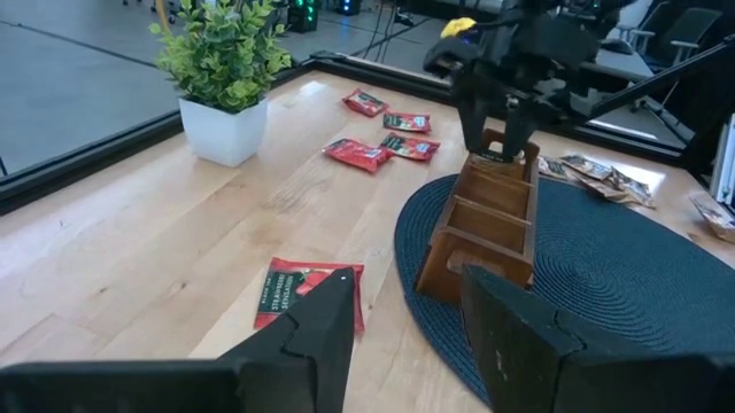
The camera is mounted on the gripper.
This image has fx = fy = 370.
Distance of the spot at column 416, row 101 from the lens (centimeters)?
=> 70.0
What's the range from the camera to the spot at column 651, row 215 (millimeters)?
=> 490
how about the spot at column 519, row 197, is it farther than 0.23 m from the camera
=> yes
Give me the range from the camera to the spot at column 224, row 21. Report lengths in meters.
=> 0.332
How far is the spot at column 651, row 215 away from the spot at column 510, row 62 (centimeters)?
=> 30.7
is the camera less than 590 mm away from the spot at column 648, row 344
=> yes
